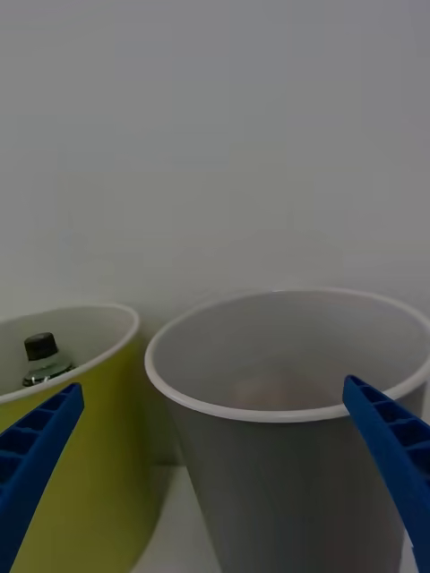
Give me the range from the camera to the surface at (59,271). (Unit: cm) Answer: 39.0 centimetres
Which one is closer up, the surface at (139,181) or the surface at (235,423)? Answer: The surface at (235,423)
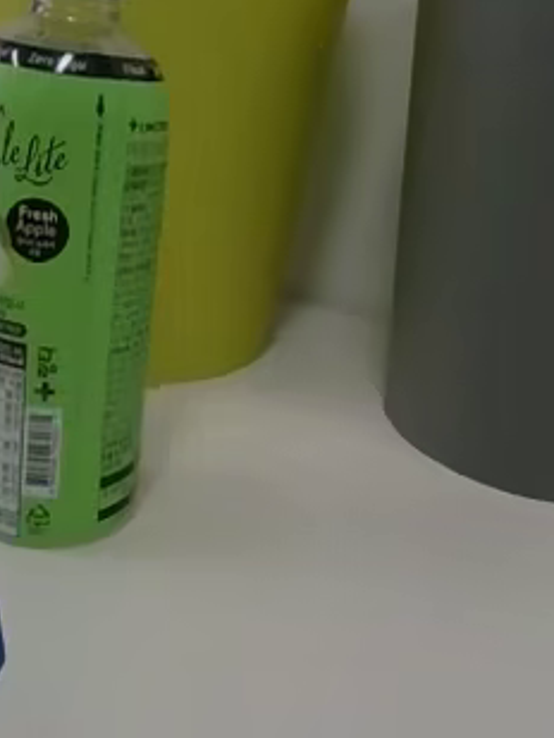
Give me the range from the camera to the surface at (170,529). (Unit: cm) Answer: 35.6 centimetres
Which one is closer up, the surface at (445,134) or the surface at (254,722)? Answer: The surface at (254,722)
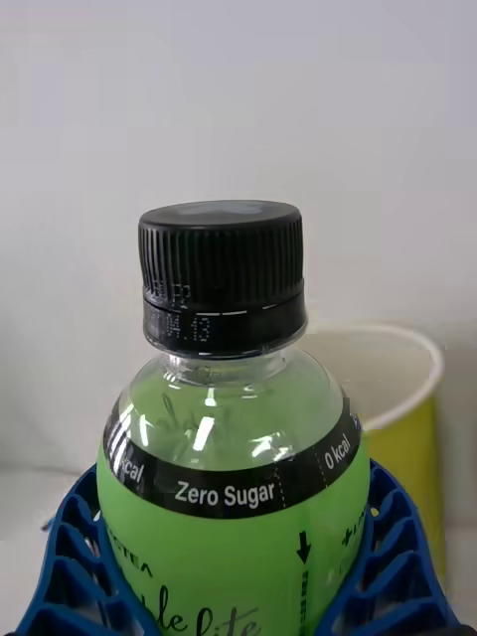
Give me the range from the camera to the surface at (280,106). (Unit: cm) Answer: 32.9 centimetres
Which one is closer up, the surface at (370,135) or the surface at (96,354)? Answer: The surface at (370,135)
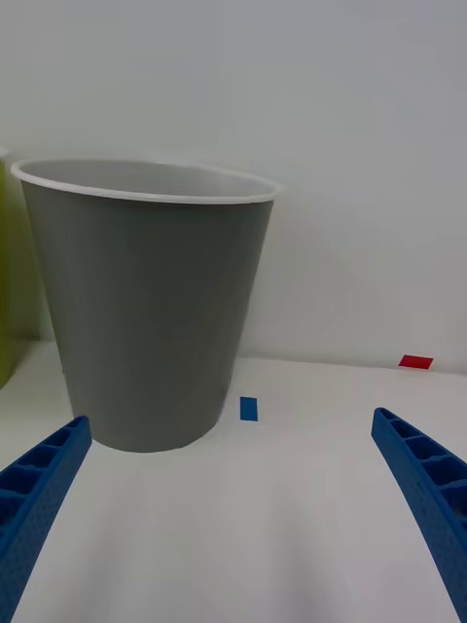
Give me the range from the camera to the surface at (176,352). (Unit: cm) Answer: 29.5 centimetres
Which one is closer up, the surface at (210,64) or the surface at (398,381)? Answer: The surface at (210,64)
